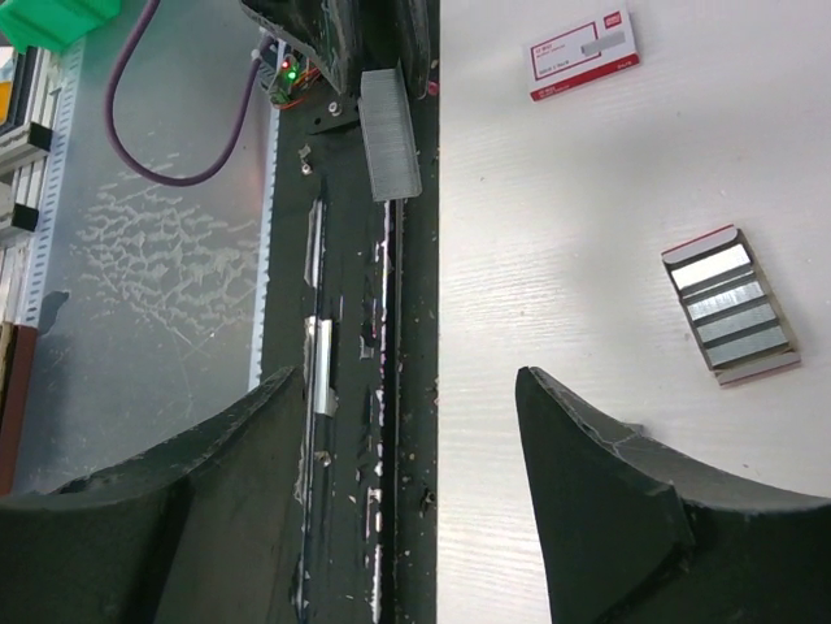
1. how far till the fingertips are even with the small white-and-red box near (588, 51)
10.5 inches.
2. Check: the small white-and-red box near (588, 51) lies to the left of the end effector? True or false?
False.
